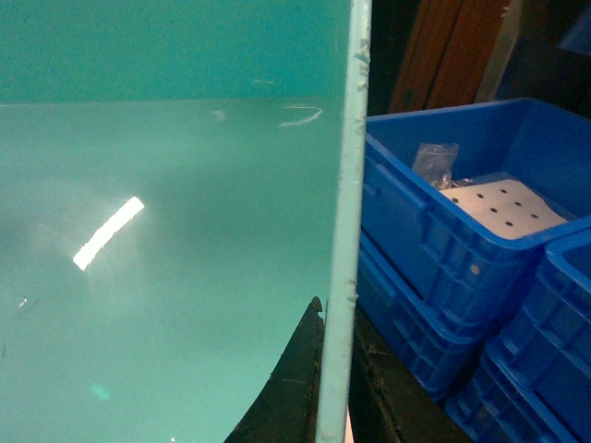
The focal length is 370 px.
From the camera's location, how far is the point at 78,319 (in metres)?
0.160

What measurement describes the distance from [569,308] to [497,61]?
1.928ft

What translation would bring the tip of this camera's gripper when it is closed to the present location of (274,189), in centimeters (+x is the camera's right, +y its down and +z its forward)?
(-2.1, -4.1, 6.6)

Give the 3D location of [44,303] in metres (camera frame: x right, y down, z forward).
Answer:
(-0.114, 0.033, 0.164)

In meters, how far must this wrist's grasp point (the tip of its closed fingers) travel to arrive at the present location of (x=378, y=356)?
0.026

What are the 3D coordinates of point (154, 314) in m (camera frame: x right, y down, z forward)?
(-0.062, 0.036, 0.157)

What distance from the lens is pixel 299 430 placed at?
61 millimetres

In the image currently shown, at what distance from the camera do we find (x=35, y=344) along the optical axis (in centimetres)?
15.9

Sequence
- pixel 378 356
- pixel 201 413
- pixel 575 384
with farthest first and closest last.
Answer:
pixel 575 384 → pixel 201 413 → pixel 378 356

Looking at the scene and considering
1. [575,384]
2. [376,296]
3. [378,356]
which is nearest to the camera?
[378,356]

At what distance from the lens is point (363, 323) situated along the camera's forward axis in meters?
0.087

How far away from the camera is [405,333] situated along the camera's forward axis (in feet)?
1.764

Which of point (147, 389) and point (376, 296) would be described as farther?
point (376, 296)

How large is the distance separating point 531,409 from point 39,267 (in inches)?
18.72

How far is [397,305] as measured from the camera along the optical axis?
0.534 meters

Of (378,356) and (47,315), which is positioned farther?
(47,315)

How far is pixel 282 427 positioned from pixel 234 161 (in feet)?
0.425

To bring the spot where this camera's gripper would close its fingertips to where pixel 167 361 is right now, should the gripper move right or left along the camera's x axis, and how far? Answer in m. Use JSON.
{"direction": "left", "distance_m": 0.063}

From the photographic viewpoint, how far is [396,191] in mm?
468

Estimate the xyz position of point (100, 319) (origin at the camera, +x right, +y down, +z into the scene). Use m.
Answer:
(-0.087, 0.039, 0.159)

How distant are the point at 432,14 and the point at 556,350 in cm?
80.4

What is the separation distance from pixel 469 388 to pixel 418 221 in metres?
0.254

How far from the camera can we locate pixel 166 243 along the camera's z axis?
166 millimetres

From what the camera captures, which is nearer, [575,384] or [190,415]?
[190,415]

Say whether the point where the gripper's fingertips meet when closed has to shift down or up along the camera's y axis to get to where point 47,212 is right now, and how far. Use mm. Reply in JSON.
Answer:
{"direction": "up", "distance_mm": 31}

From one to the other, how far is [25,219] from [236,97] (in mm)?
116

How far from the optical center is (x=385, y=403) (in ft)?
0.223
